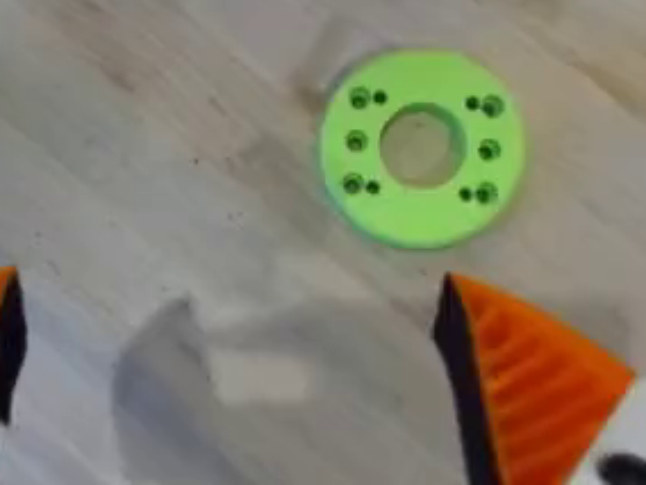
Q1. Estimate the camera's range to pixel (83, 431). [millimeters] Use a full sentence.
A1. In camera coordinates, pixel (83, 431) has a depth of 378 millimeters.

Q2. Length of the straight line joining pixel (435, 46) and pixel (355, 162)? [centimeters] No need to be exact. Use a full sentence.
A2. Measured in 3D, the distance from pixel (435, 46) to pixel (355, 162) is 7 centimeters.

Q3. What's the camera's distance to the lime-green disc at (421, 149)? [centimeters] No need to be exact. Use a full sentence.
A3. From the lens, the lime-green disc at (421, 149) is about 39 centimeters away.

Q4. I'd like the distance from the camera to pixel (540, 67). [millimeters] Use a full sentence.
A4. In camera coordinates, pixel (540, 67) has a depth of 400 millimeters.

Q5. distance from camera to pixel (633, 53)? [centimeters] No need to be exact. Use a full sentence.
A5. Measured from the camera, pixel (633, 53) is 40 centimeters away.

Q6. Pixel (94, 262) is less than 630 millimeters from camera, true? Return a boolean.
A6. true

